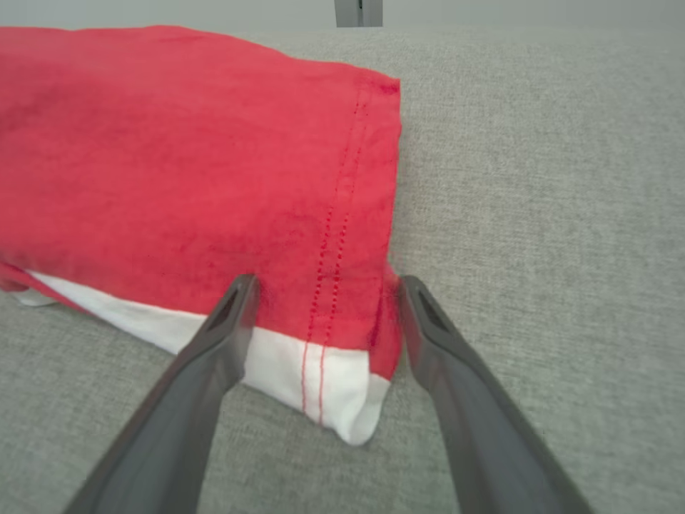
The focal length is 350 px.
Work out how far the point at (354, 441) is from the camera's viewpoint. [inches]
3.5
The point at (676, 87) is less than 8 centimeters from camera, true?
Nope.
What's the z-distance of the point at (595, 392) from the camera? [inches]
3.8
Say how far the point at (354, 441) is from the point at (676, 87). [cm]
23.3
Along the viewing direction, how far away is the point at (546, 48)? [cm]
22.6
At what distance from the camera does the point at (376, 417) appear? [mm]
93
